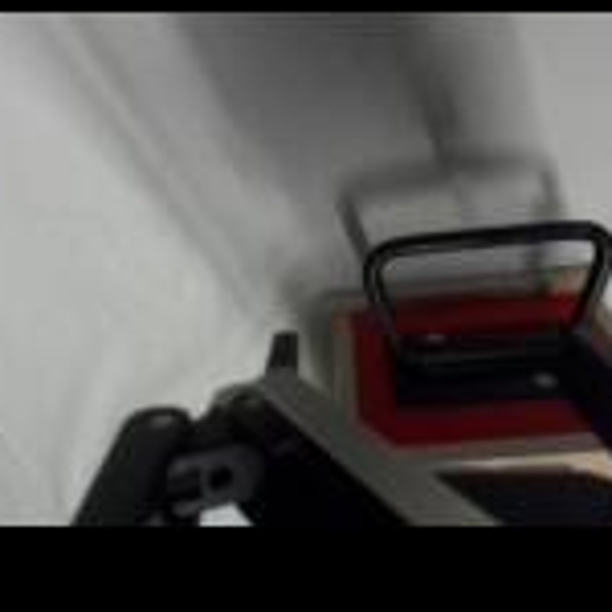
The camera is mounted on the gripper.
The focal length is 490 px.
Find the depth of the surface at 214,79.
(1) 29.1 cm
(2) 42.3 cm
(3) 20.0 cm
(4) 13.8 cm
(3) 20.0 cm

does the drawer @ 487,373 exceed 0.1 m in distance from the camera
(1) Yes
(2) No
(1) Yes

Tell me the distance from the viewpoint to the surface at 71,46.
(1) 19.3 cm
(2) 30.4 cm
(1) 19.3 cm

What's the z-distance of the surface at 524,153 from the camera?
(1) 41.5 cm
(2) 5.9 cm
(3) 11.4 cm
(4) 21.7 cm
(4) 21.7 cm

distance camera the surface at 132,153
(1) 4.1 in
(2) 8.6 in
(2) 8.6 in

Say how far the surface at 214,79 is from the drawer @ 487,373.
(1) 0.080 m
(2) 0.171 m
(2) 0.171 m

